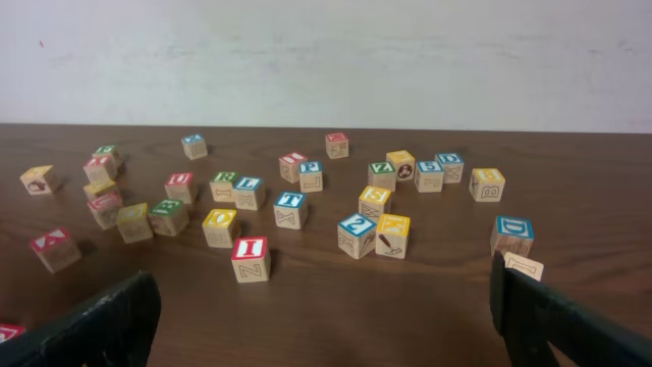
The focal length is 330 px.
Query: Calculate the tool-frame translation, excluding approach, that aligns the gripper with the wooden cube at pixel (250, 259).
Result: To center the wooden cube at pixel (250, 259) on the tool axis, the gripper moves 6.6 cm to the left and 11.5 cm down.
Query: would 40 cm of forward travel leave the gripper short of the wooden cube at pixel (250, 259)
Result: No
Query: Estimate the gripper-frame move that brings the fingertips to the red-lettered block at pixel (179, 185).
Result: It's 18.2 cm to the left, 10.4 cm down and 30.2 cm forward in the gripper's frame.
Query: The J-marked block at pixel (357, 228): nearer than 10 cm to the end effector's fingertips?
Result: No
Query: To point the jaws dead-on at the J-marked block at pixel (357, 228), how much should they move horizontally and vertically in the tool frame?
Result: The in-plane displacement from the gripper axis to the J-marked block at pixel (357, 228) amounts to 3.2 cm to the right and 10.4 cm down.
